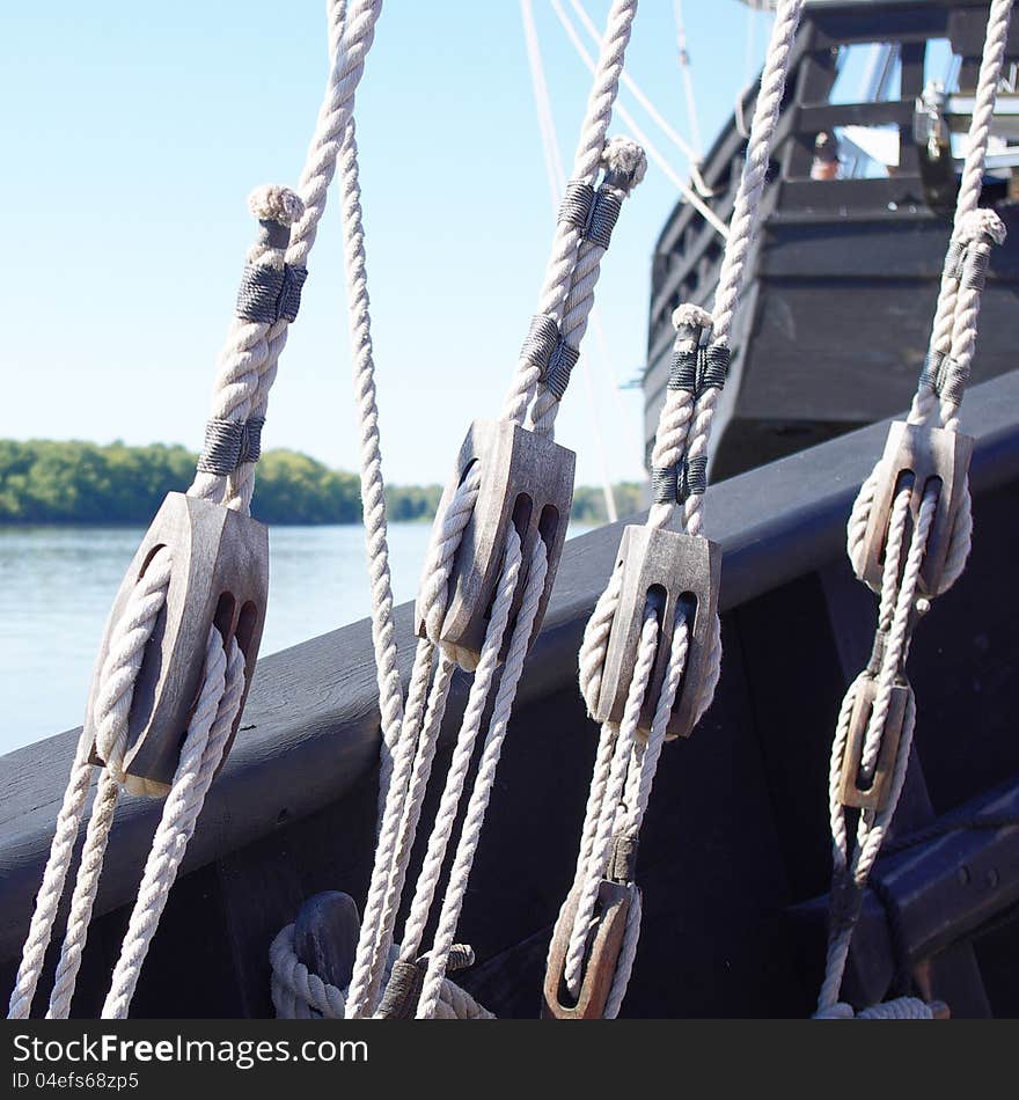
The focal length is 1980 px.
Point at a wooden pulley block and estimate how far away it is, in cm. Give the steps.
Location: (188, 624)
Edges: (141, 777), (222, 506)
Size in the image = sqrt((222 - 141)**2 + (777 - 506)**2) = 283 px
Real size ~ 24.0 cm
Distance from the camera = focal length * real size / size in the image = 1980 * 24.0 / 283 = 167.9 cm
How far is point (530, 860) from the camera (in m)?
2.324
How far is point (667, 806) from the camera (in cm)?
247.7
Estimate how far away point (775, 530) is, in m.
2.455
